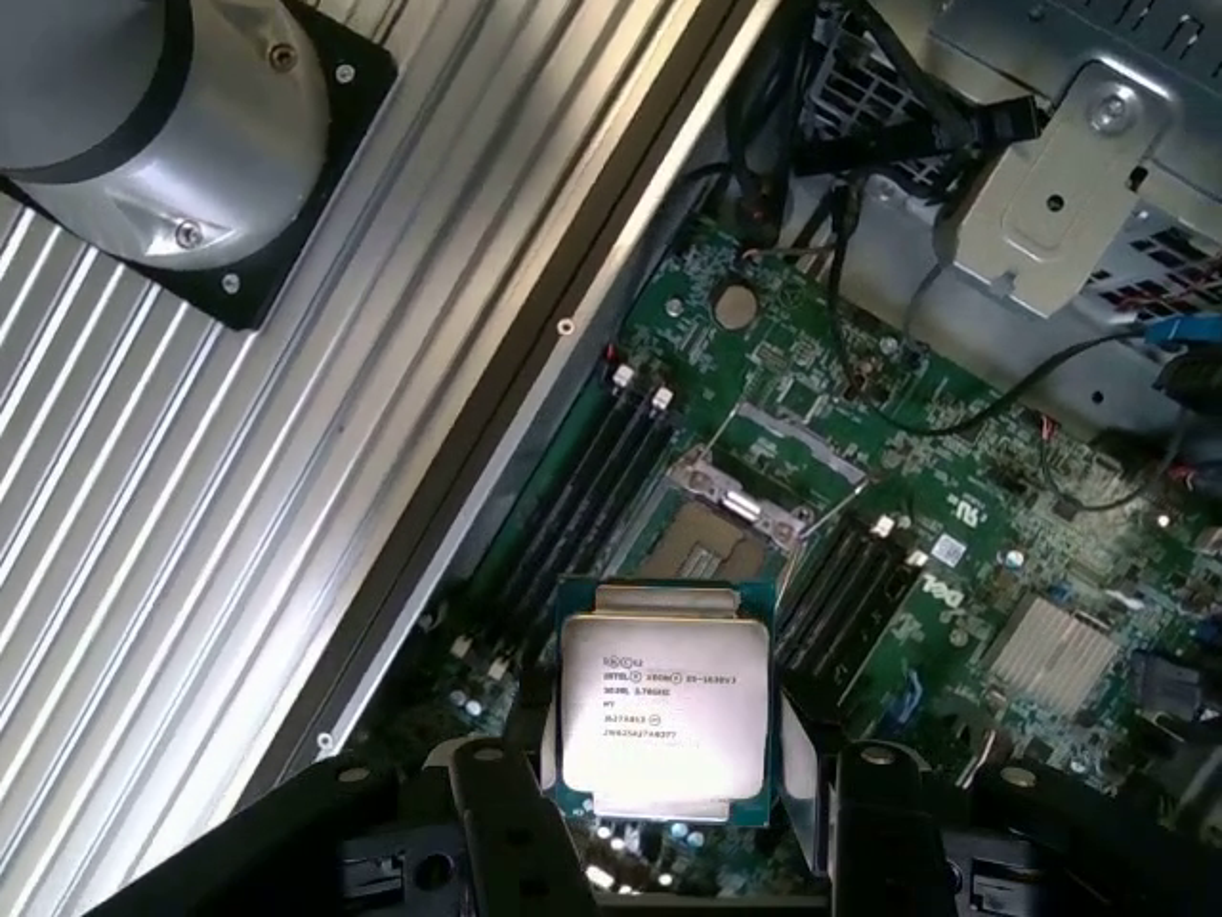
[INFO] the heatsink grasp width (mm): 47
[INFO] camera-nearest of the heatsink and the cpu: cpu
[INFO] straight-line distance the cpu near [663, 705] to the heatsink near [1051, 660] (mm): 280
